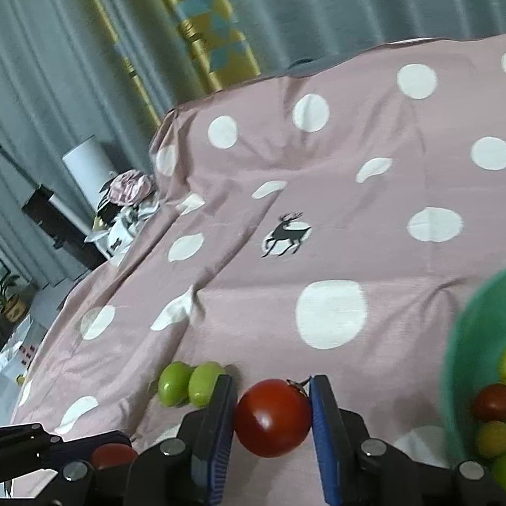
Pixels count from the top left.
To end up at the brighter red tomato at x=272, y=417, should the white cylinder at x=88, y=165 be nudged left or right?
right
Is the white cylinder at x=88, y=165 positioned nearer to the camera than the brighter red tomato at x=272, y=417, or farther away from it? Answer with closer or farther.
farther
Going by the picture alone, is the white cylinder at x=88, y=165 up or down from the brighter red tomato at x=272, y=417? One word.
up
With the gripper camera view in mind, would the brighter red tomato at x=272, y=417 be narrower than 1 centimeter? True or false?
false
